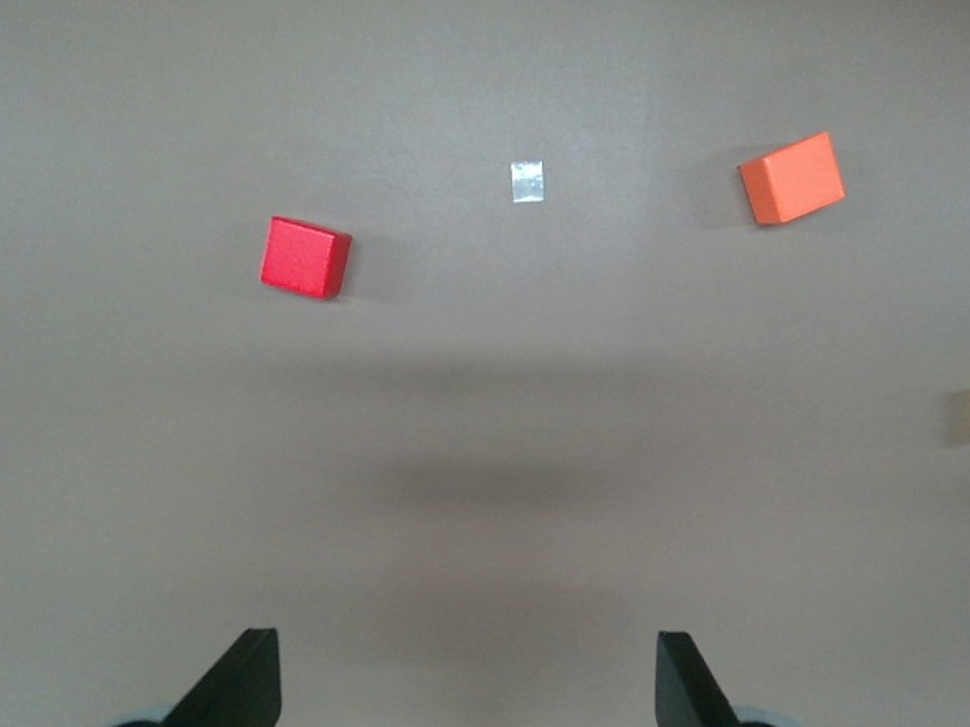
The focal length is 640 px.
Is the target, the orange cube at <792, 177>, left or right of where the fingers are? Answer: Right, no doubt.
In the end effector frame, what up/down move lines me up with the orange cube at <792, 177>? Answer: You need 198 millimeters up.
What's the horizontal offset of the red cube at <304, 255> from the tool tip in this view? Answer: Maybe 141 millimeters left.
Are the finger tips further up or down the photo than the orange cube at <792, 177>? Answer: The finger tips are further down in the photo.
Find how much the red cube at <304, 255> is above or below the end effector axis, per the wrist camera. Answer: Shift 144 millimeters up to line up.
